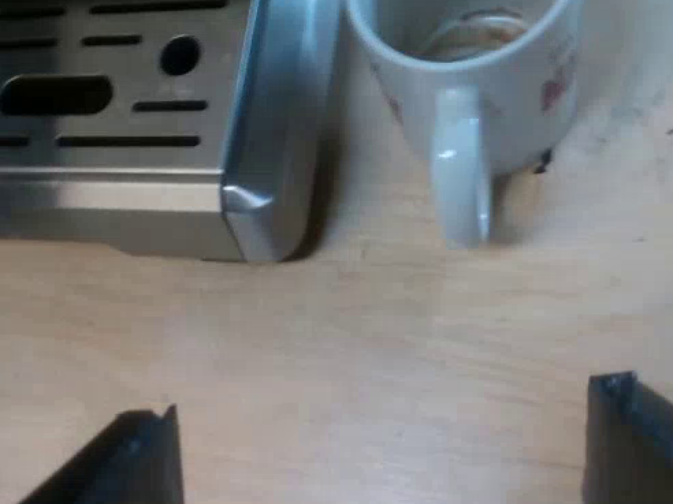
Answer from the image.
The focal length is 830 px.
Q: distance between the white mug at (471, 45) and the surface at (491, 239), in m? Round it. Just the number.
0.09

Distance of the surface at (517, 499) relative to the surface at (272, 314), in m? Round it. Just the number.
0.13

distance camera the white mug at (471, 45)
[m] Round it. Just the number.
0.37

